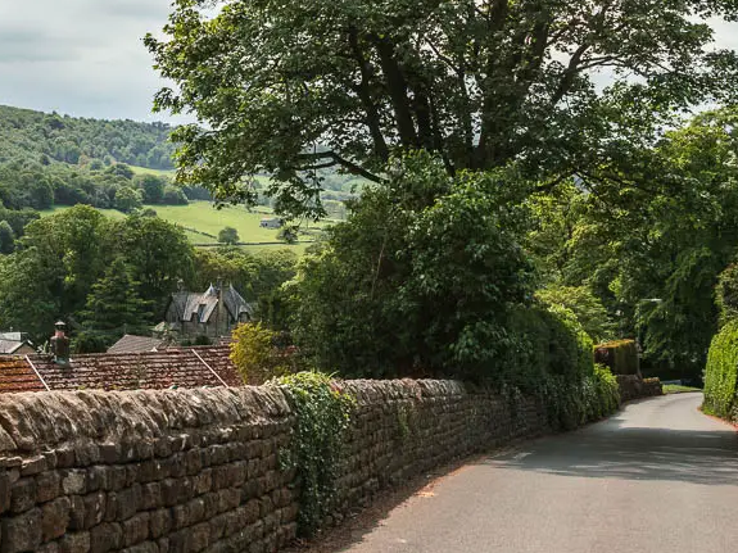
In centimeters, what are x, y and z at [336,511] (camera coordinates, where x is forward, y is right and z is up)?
(1073, -33, -242)

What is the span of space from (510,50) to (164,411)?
15616 millimetres

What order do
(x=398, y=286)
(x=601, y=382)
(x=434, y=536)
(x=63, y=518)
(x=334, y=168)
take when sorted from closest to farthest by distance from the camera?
(x=63, y=518)
(x=434, y=536)
(x=398, y=286)
(x=334, y=168)
(x=601, y=382)

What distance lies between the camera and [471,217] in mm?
18744

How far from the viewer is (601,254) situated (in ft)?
131

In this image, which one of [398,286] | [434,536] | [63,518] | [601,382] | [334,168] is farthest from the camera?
[601,382]

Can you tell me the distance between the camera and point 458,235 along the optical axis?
19141 millimetres

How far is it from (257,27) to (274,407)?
42.4ft

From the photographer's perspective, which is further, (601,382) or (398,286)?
(601,382)

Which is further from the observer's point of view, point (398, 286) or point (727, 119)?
point (727, 119)

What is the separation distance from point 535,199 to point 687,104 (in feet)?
14.6

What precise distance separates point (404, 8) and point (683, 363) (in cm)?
5276

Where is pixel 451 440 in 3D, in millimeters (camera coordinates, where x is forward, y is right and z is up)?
(16899, 1348, -2679)

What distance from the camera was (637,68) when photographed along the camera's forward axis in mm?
22549

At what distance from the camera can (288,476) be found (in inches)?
369

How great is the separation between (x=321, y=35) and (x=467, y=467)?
9744 millimetres

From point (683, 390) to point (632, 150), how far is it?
145ft

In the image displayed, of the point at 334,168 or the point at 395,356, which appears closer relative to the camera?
the point at 395,356

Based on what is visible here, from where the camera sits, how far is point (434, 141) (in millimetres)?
22983

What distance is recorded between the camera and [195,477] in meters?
7.39

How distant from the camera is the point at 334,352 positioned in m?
20.0

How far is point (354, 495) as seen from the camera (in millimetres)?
11468

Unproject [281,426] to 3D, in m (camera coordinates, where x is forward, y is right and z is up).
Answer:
(9.21, -0.78, -1.33)
